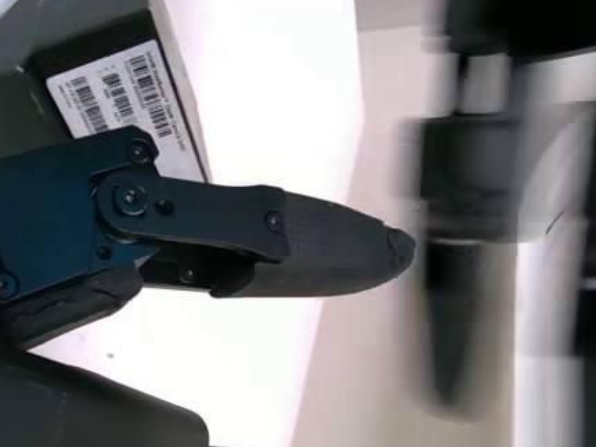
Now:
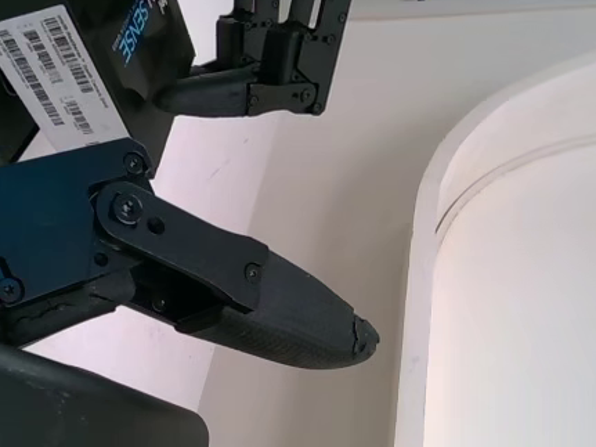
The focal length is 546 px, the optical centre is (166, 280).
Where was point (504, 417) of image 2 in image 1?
out of view
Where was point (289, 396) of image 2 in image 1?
[381, 427]
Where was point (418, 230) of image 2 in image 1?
[525, 248]
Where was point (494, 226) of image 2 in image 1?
out of view
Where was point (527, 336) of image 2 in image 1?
out of view
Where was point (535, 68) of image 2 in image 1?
out of view
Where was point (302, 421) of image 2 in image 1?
out of view
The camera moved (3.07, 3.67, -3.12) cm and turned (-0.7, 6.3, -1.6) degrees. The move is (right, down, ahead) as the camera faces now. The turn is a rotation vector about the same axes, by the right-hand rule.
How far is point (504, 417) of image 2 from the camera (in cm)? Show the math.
Match in image 1: out of view, so can't triangulate
Estimated depth: about 83.1 cm
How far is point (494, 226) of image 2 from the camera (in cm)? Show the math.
Match in image 1: out of view, so can't triangulate
Estimated depth: about 102.6 cm
